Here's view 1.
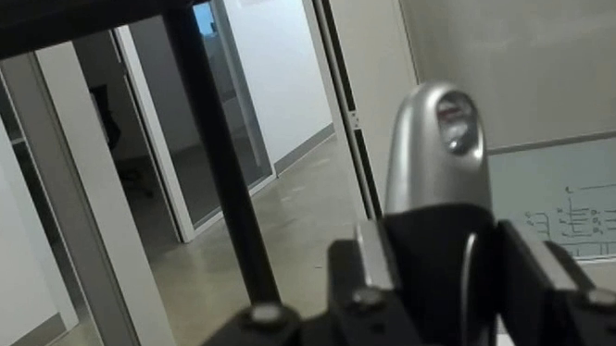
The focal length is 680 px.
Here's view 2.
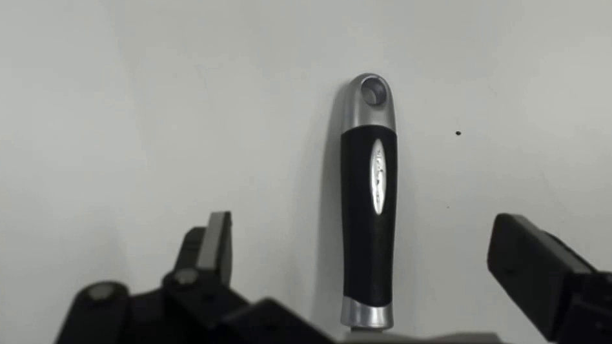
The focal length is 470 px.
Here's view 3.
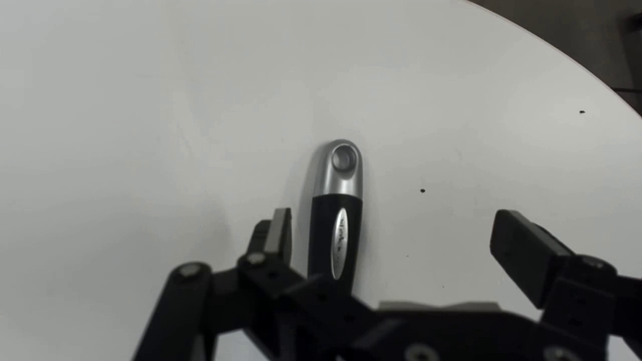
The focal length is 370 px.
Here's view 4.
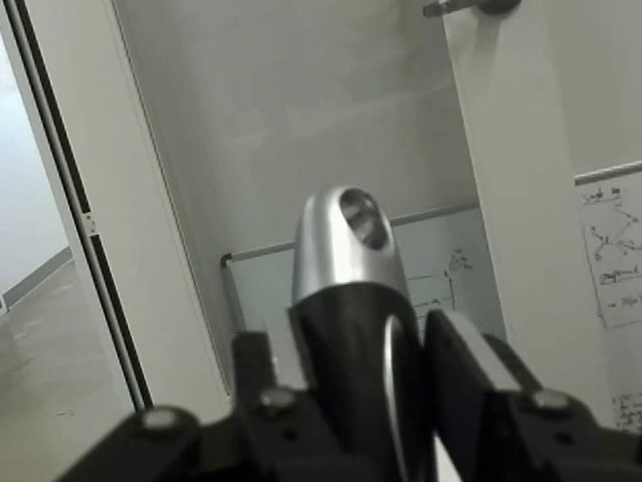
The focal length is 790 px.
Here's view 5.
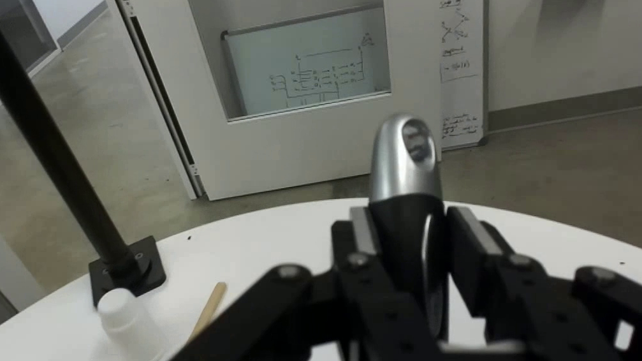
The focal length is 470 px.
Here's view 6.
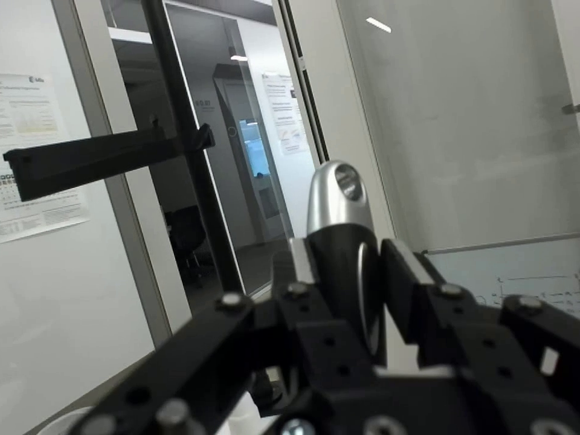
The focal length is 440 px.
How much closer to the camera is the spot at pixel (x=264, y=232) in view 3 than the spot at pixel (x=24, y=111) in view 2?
8 cm

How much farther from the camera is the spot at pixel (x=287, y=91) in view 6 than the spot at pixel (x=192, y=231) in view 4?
260 cm

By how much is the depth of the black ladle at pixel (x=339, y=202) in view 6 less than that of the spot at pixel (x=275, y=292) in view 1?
46 cm

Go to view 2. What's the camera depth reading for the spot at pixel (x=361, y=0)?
28 cm

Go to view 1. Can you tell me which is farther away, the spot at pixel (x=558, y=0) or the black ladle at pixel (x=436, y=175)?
the spot at pixel (x=558, y=0)

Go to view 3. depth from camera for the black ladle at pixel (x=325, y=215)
20 cm

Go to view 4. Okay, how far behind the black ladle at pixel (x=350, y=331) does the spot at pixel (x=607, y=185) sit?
156 cm

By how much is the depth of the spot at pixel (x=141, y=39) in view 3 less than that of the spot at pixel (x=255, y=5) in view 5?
136 cm

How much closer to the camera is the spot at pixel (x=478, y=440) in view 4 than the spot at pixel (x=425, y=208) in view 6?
151 cm

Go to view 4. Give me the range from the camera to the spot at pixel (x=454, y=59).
155 cm

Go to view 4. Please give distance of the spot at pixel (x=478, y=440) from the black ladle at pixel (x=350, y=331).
3 cm

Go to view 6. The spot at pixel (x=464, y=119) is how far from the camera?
152 cm

